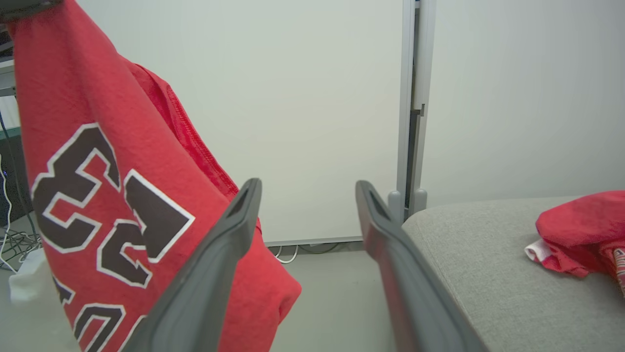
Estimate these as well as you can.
10 inches — is point <307, 194> closer than that to the camera? no
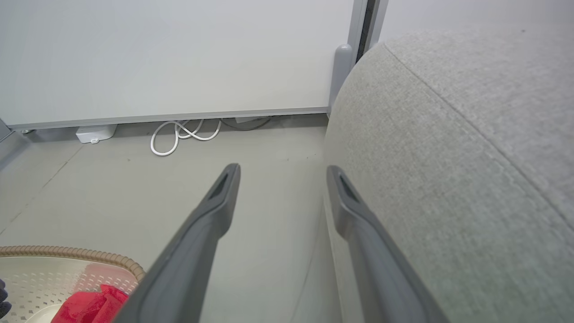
60 inches — is the small white box seen at <95, 133> closer than that to the camera? yes
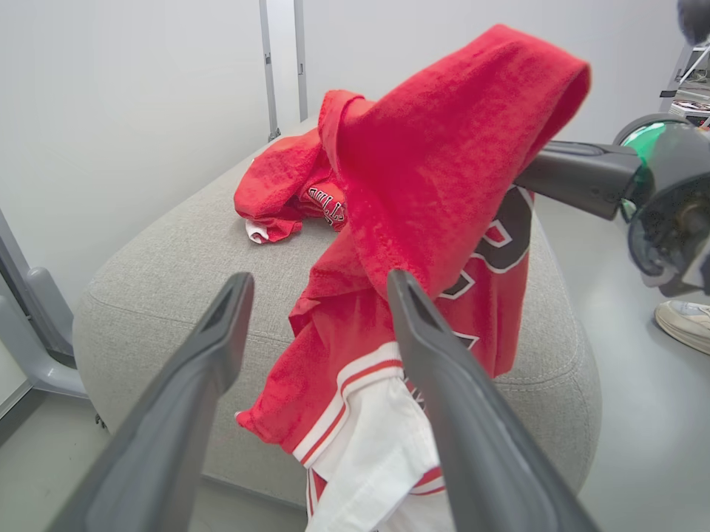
11 inches — is point <20, 328> closer than that to the camera? no
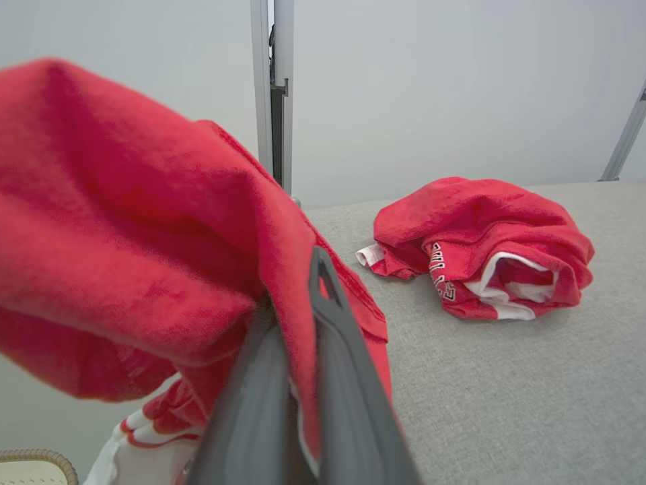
10 inches — is point <86, 45> closer than that to the camera? no
